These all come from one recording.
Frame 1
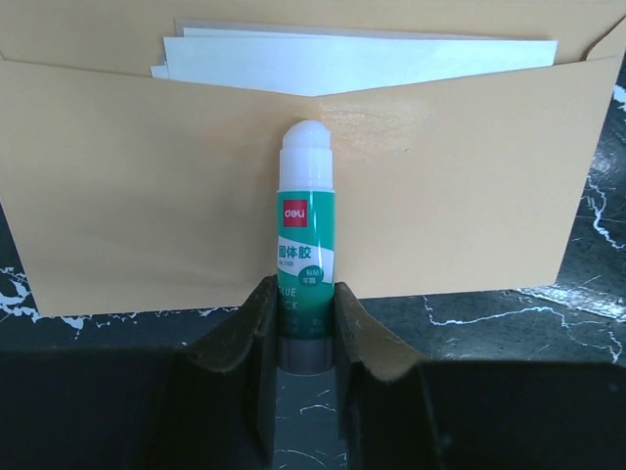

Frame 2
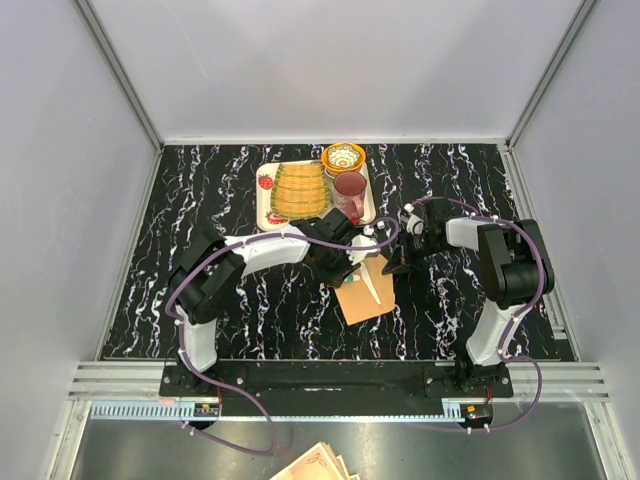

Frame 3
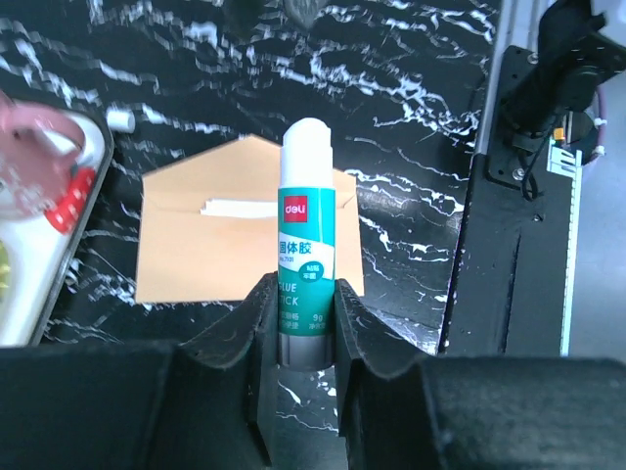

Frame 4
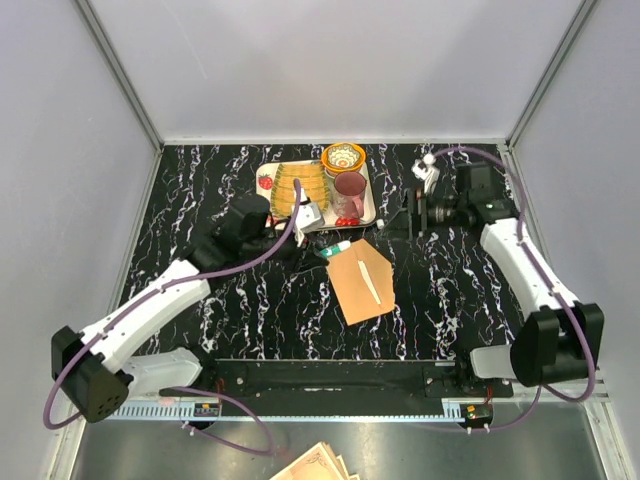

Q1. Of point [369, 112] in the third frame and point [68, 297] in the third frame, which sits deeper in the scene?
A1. point [369, 112] in the third frame

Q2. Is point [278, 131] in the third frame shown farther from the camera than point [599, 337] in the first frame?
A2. Yes

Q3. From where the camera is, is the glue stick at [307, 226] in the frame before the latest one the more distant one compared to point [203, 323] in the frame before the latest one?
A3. No

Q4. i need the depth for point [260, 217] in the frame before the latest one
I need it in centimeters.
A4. 39.3

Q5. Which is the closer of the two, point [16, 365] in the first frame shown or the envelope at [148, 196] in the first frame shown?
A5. point [16, 365] in the first frame shown

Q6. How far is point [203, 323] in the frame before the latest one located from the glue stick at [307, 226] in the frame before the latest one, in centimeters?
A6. 27.2

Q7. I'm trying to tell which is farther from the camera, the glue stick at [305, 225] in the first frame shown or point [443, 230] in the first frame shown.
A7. point [443, 230] in the first frame shown

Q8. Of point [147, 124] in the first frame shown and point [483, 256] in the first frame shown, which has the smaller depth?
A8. point [147, 124] in the first frame shown

